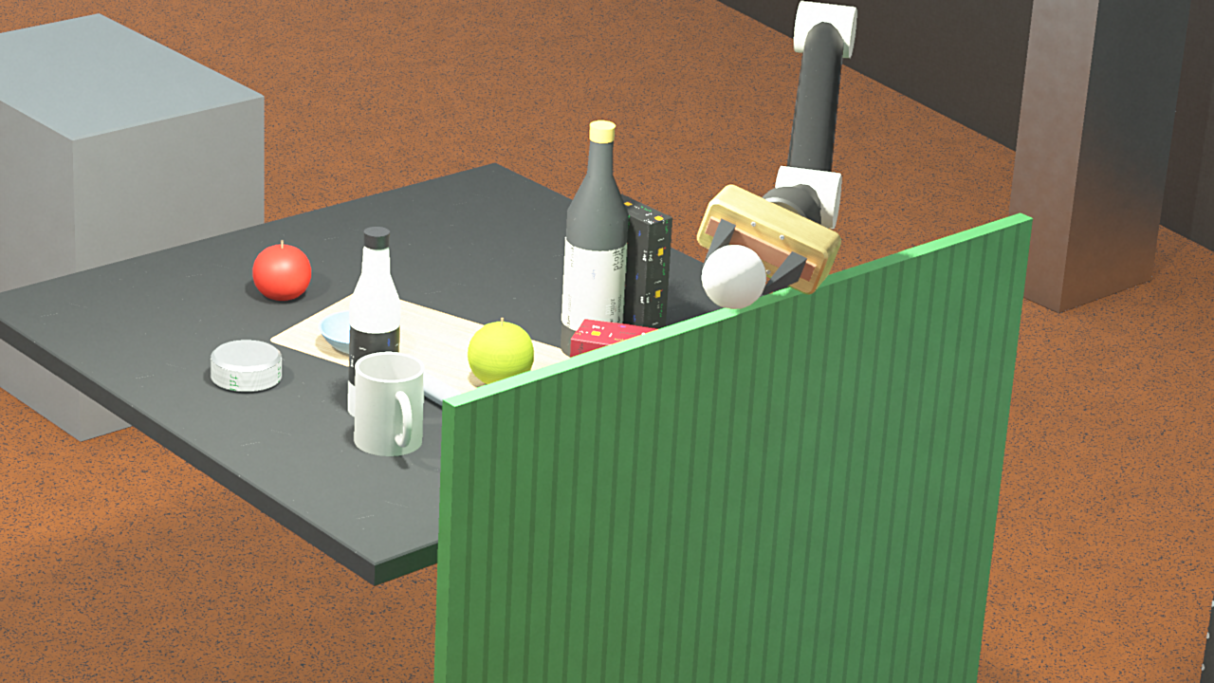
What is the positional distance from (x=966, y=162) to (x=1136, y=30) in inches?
38.53

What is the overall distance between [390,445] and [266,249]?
18.85 inches

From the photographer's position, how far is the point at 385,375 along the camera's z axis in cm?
344.0

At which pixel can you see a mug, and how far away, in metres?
[389, 404], 3.372 metres

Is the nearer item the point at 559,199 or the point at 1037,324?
the point at 559,199

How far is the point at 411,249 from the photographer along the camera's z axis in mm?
3959

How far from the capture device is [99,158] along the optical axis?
199.52 inches

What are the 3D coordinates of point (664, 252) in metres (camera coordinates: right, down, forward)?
(0.072, -0.111, 3.660)

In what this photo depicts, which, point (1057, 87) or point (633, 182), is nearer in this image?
point (1057, 87)

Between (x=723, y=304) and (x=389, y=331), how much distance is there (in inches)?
21.01

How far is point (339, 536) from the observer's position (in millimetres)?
3219

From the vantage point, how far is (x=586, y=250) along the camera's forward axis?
360.0 cm

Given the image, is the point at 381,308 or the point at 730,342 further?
the point at 381,308

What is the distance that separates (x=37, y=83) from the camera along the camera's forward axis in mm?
5254

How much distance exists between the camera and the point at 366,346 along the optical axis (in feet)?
11.291

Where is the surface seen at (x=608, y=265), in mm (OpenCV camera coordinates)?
(2, -94, 3610)

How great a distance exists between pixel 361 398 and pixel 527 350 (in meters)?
0.259

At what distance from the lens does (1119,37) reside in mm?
5813
